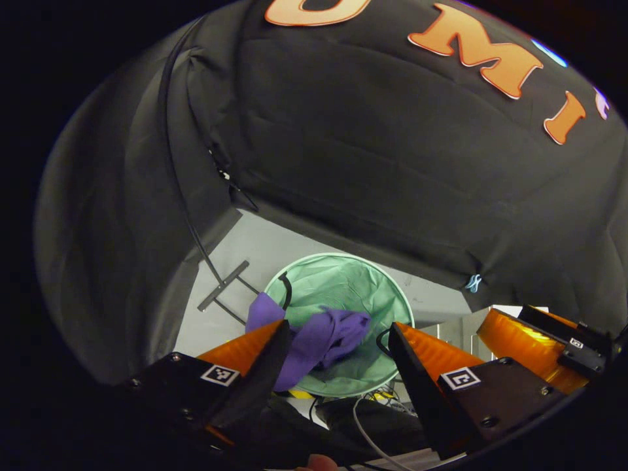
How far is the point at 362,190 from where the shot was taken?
0.673 metres

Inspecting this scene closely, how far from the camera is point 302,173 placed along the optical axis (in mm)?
693

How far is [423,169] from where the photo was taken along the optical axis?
52.4cm

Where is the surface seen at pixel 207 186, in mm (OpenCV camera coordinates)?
(-451, -228, 777)

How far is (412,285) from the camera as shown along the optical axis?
93.9 cm

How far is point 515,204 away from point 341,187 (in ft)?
2.083

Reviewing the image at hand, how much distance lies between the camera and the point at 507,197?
459 millimetres

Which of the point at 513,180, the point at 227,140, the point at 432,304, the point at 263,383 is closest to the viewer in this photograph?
the point at 263,383

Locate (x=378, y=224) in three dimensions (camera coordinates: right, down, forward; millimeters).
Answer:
(250, -51, 785)

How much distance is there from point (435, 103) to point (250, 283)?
37.73 inches

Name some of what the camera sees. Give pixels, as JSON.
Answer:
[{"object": "purple garment", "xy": [318, 340]}, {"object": "round green laundry hamper", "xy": [345, 281]}, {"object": "black cable", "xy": [186, 214]}, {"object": "metal bracket", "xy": [224, 286]}]

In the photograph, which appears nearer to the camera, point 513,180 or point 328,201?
point 513,180

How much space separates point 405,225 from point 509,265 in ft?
1.962

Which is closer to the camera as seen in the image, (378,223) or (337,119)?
(337,119)

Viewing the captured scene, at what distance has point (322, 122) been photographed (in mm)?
504

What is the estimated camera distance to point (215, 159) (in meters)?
0.725

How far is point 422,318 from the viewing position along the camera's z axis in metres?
0.823

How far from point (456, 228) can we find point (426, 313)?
1.645 feet
